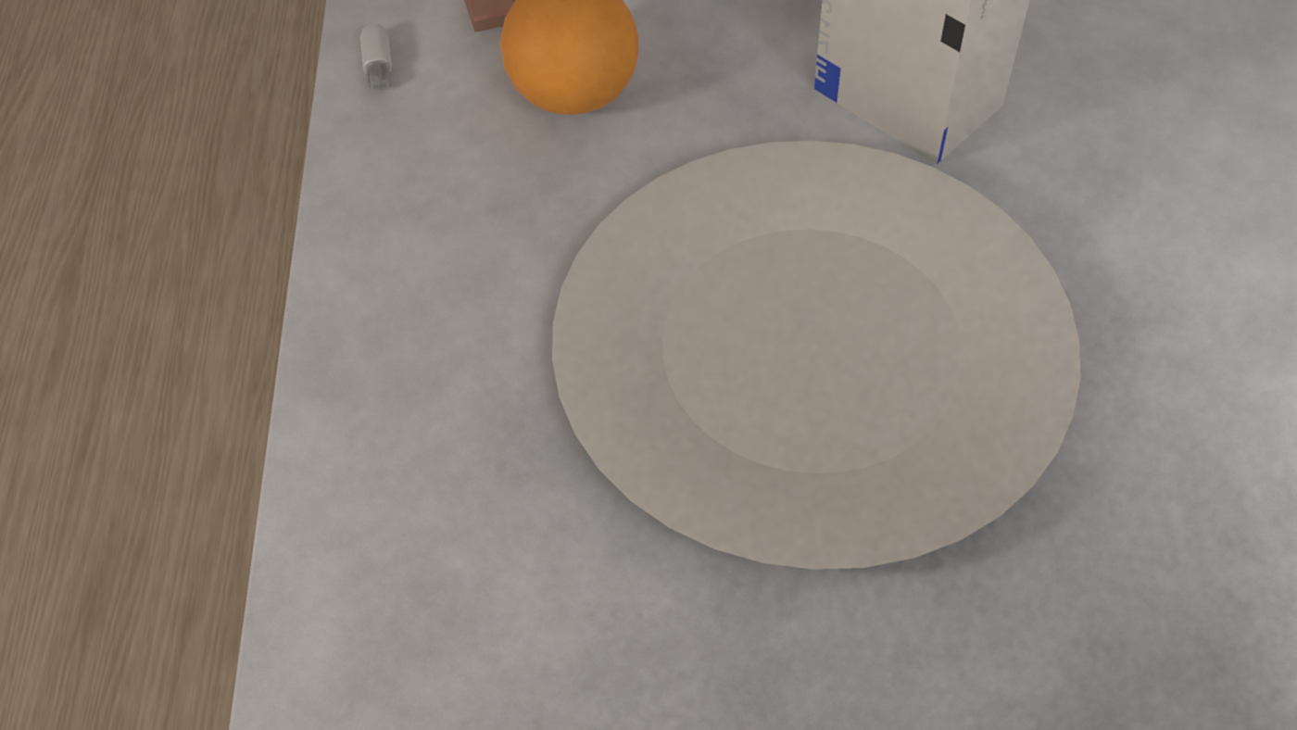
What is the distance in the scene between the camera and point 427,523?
65.2 cm

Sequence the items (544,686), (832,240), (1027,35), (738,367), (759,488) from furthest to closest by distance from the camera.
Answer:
1. (1027,35)
2. (832,240)
3. (738,367)
4. (759,488)
5. (544,686)

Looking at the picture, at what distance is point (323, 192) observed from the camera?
777mm

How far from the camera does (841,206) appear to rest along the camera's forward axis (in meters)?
0.747

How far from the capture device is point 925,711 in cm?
59.1

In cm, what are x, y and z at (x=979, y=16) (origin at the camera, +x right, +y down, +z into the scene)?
(17.1, -18.0, 69.4)

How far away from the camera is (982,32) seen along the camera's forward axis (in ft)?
2.327

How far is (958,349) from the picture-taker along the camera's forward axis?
27.35 inches

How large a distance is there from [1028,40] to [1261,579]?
1.206 ft

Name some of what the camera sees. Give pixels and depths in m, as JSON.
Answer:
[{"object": "plate", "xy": [816, 355], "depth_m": 0.696}]

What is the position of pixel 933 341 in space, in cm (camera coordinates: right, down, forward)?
(14.8, -1.2, 69.8)

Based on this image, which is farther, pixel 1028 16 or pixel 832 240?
pixel 1028 16

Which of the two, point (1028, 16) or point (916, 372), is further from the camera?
point (1028, 16)

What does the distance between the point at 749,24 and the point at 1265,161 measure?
31.4 centimetres

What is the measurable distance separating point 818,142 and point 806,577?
0.265 m

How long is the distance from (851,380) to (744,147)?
16.1 cm

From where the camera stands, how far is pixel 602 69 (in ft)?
2.484

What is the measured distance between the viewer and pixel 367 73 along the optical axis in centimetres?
82.6
